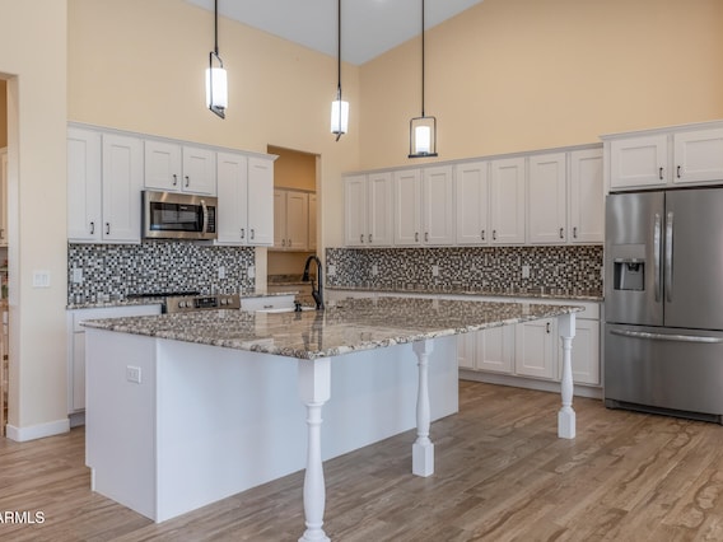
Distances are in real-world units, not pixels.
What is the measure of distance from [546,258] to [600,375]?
1.42 meters

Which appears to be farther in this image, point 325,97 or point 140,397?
point 325,97

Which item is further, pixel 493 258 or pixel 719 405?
pixel 493 258

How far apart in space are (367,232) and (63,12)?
12.7 ft

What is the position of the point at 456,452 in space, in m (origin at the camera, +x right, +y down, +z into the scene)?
(0.60, 1.14, 3.90)

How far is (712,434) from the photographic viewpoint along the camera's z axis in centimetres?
433

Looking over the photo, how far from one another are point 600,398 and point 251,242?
3.52 m

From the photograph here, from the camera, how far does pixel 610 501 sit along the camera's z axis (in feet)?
10.2

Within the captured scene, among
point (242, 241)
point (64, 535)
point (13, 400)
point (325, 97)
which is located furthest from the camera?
point (325, 97)

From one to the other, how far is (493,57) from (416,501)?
4.98m

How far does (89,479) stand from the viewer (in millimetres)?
3412

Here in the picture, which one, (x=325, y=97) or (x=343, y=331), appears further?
(x=325, y=97)

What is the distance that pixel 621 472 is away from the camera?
353cm

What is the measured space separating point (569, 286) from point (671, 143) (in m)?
1.74

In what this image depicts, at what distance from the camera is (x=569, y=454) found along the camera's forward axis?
3.86 m

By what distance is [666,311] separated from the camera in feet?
15.7

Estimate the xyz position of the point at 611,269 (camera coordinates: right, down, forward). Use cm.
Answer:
(205, -2, 506)

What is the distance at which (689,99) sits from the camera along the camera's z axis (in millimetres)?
5379

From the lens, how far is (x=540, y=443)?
4098mm

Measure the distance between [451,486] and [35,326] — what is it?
2994 millimetres

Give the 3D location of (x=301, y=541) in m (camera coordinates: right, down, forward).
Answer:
(-0.24, 1.09, 2.49)

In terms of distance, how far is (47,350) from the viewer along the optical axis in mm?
4320

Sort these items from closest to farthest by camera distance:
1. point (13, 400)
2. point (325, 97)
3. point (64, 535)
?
point (64, 535)
point (13, 400)
point (325, 97)
